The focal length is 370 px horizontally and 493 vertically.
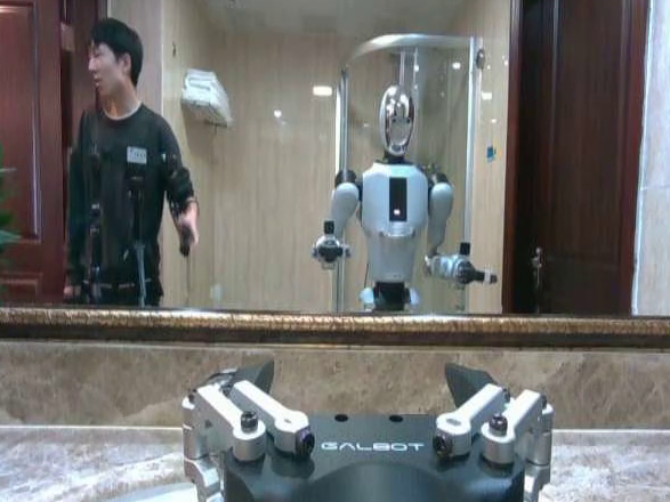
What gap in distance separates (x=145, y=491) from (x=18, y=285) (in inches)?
69.31

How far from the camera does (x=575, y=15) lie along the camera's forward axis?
1.51 meters

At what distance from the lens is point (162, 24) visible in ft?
6.60

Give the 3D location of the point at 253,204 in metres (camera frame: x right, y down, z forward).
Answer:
(-0.606, -0.263, 2.743)

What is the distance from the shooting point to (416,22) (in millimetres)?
2802

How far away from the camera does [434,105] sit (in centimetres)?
259.3

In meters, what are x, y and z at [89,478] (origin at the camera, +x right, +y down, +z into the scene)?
(-0.397, 0.276, 0.597)

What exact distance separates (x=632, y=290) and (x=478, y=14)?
66.17 inches

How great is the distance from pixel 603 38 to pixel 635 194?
540 millimetres

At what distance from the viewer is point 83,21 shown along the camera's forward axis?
73.04 inches

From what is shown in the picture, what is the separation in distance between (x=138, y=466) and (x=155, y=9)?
1974mm

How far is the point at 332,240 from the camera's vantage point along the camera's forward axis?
1305 millimetres

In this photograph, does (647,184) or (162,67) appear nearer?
(647,184)

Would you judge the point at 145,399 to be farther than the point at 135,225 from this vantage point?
No

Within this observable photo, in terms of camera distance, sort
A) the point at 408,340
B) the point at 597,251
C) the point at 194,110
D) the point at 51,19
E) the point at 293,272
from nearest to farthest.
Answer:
the point at 408,340 → the point at 597,251 → the point at 51,19 → the point at 194,110 → the point at 293,272

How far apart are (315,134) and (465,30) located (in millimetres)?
1185

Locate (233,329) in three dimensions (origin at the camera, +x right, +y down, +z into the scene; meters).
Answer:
(-0.199, 0.113, 0.719)

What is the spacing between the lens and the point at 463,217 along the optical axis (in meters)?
2.29

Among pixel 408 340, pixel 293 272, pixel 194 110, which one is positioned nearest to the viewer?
pixel 408 340

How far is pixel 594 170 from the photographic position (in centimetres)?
137.6

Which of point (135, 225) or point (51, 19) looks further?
point (51, 19)

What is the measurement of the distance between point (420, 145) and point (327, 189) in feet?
2.50

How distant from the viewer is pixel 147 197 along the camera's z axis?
148.9 centimetres
